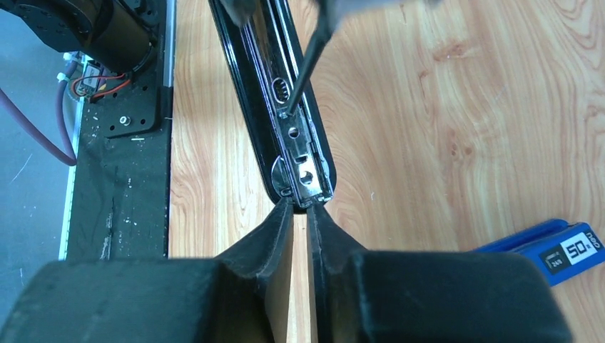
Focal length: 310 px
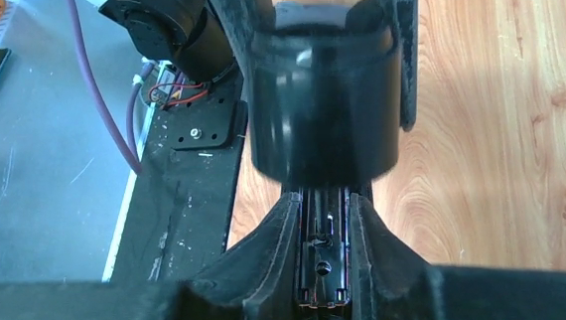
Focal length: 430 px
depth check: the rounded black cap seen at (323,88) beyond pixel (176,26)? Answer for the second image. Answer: No
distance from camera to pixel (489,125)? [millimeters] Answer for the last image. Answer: Roughly 322 mm
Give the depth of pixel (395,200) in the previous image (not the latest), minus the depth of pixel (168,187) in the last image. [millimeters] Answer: -181 mm
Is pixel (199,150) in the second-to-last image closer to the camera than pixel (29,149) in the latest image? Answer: Yes
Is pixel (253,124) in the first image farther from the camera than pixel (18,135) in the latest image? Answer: No
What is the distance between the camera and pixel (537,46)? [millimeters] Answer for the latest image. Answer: Roughly 328 mm
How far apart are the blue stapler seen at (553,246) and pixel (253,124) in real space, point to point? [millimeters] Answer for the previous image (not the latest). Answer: Roughly 194 mm
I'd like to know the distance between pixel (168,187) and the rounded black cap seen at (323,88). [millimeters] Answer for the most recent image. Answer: Roughly 366 mm
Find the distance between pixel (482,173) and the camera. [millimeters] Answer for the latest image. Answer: Roughly 311 mm
